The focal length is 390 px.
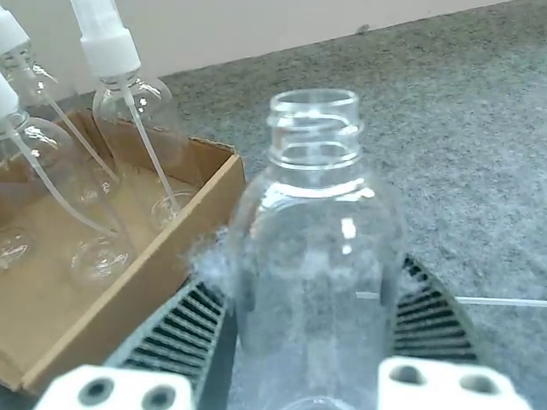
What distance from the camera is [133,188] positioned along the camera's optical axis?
283 millimetres

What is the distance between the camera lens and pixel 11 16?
0.203 m

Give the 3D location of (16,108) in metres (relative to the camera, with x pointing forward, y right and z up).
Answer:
(0.165, -0.107, 0.040)

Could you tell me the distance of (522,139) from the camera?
277mm

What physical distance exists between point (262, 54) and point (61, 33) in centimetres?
19.1

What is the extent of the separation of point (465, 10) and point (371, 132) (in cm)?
25.5

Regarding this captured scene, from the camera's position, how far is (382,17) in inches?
16.70

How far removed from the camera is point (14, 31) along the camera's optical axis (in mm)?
203

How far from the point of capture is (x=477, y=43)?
38.2cm

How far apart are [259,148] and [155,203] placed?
3.47 inches

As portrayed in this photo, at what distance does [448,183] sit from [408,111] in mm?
85

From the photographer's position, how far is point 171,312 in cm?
10.5

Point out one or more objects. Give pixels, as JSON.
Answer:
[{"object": "uncapped bottle", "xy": [314, 221]}]

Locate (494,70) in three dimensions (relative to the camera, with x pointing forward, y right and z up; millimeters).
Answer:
(345, 193, 118)

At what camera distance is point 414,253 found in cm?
21.9

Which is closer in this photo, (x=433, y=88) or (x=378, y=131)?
(x=378, y=131)

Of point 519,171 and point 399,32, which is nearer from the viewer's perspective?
point 519,171
